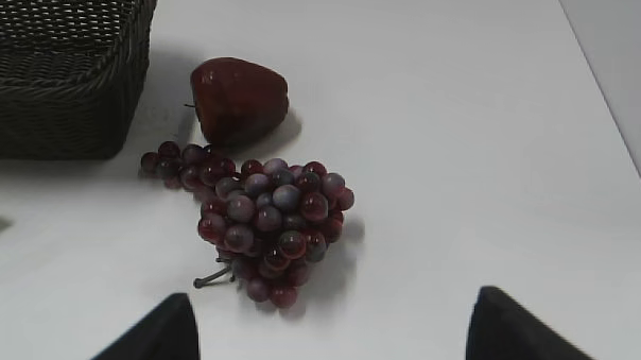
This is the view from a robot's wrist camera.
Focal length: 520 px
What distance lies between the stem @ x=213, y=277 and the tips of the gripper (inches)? 11.1 inches
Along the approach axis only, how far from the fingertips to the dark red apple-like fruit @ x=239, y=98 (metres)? 0.340 metres
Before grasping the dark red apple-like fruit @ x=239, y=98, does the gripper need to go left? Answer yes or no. Yes
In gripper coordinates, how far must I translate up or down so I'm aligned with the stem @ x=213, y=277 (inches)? 4.8 inches down
